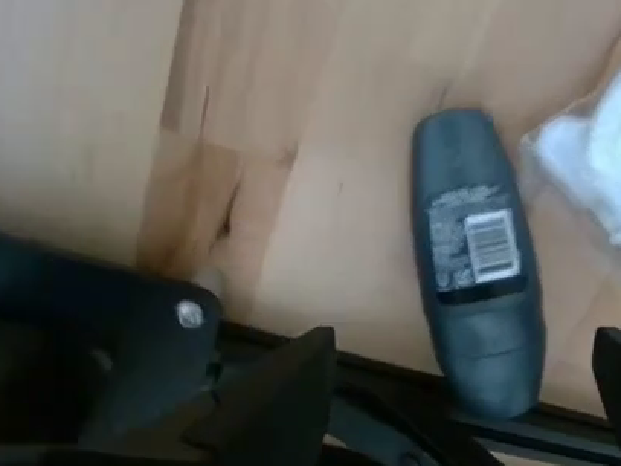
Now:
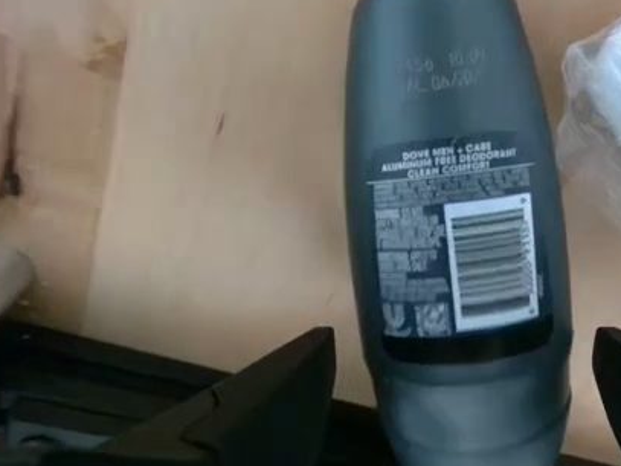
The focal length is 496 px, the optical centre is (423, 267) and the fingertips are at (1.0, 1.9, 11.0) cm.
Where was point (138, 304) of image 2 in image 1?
[282, 302]
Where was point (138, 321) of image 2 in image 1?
[281, 314]
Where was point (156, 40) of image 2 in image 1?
[312, 148]
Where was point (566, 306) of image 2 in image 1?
[535, 272]
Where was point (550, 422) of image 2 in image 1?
[532, 337]
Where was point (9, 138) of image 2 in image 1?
[230, 204]
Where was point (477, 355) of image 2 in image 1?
[488, 295]
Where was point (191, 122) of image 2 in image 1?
[325, 190]
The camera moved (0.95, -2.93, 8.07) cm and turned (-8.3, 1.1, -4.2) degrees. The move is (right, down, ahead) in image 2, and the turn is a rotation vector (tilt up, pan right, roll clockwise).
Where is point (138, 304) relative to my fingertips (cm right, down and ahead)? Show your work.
In image 1: (282, 302)
Lens distortion: small
Corrected for the turn = (282, 302) rotated by (8.3, -1.1, 4.2) degrees = (272, 219)
Shift in x = 272 - 138 = 134 px
Pixels from centre = 272 - 423 = -151 px
Depth = (focal length × move right - pixels from centre × move ahead) / shift = (496 × 0.95 - (-151) × 8.07) / 134 = (471.2 - (-1218.57)) / 134 = 1689.77 / 134 = 12.6 cm
Right of the camera = (x - centre x) × depth / focal length = (138 - 423) × 12.6 / 496 = -7.2 cm
Down from the camera = (y - centre y) × depth / focal length = (304 - 267) × 12.6 / 496 = 0.9 cm
Offset = (right, down, depth) - fingertips = (-7.2, 0.9, 12.6) - (1.0, 1.9, 11.0) = (-8.2, -1.0, 1.6) cm
Between the fingers? no
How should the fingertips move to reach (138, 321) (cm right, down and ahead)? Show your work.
In image 1: (281, 314)
Lens distortion: small
Corrected for the turn = (281, 314) rotated by (8.3, -1.1, 4.2) degrees = (270, 231)
Shift in x = 270 - 138 = 132 px
Pixels from centre = 270 - 423 = -153 px
Depth = (focal length × move right - pixels from centre × move ahead) / shift = (496 × 0.95 - (-153) × 8.07) / 132 = (471.2 - (-1234.71)) / 132 = 1705.91 / 132 = 12.9 cm
Right of the camera = (x - centre x) × depth / focal length = (138 - 423) × 12.9 / 496 = -7.4 cm
Down from the camera = (y - centre y) × depth / focal length = (321 - 267) × 12.9 / 496 = 1.4 cm
Offset = (right, down, depth) - fingertips = (-7.4, 1.4, 12.9) - (1.0, 1.9, 11.0) = (-8.4, -0.5, 1.9) cm
Between the fingers? no
